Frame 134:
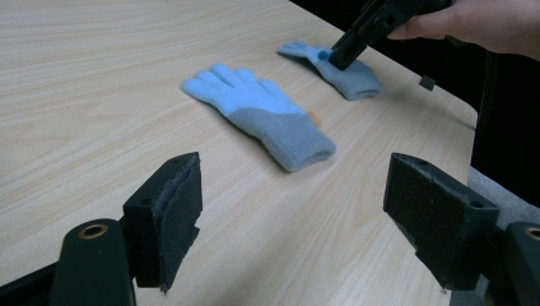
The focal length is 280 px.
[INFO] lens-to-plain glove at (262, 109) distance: 22.6 centimetres
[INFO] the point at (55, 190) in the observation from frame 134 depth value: 14.2 centimetres
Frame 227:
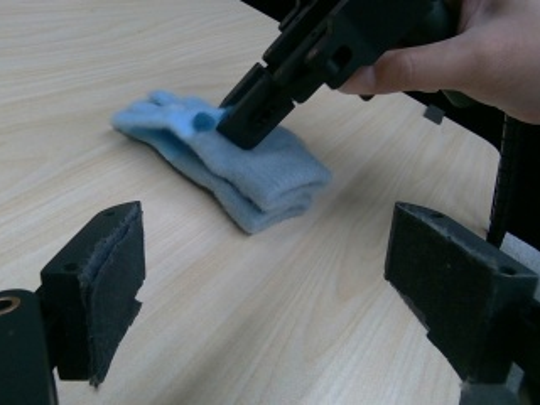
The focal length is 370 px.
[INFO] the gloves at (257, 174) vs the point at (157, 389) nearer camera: the point at (157, 389)
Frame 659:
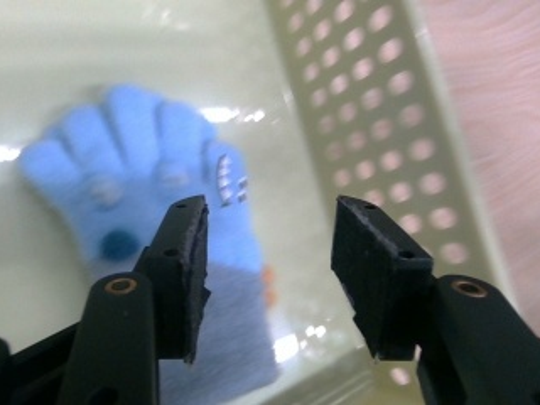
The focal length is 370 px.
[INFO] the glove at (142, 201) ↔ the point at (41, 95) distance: 7.1 centimetres
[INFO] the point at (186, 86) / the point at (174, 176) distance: 6.2 centimetres
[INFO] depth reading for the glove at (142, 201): 13.6 centimetres
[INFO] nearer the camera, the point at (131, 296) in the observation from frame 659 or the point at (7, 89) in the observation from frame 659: the point at (131, 296) in the observation from frame 659
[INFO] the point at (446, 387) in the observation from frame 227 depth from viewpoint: 18.1 centimetres
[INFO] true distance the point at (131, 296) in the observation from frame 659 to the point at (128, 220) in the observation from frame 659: 6.8 centimetres
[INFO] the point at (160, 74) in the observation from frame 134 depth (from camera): 23.6 centimetres
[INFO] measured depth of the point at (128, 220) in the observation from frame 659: 12.8 centimetres
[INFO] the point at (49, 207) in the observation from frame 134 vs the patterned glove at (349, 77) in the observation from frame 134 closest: the point at (49, 207) in the observation from frame 134
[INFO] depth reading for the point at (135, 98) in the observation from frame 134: 20.7 centimetres
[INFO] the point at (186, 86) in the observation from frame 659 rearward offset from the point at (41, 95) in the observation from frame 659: 3.6 centimetres
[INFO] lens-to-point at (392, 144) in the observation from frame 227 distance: 35.6 centimetres
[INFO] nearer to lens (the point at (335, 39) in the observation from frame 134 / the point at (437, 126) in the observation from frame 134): the point at (437, 126) in the observation from frame 134
